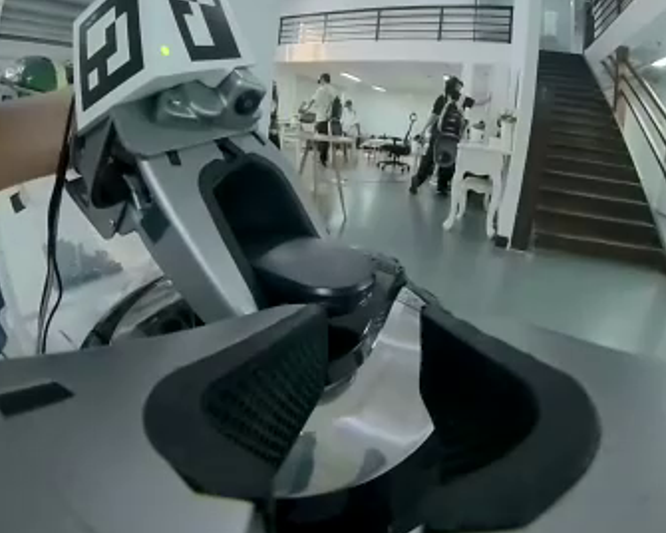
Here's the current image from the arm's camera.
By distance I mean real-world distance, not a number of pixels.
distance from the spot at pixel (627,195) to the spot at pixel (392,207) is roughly 233 centimetres
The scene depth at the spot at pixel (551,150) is 257 centimetres.
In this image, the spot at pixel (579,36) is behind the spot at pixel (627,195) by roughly 150 centimetres.
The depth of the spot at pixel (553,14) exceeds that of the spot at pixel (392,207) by 54 centimetres.
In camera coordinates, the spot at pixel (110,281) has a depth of 87 centimetres.
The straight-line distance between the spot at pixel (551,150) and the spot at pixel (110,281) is 368 centimetres.
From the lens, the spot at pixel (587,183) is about 222 centimetres away.
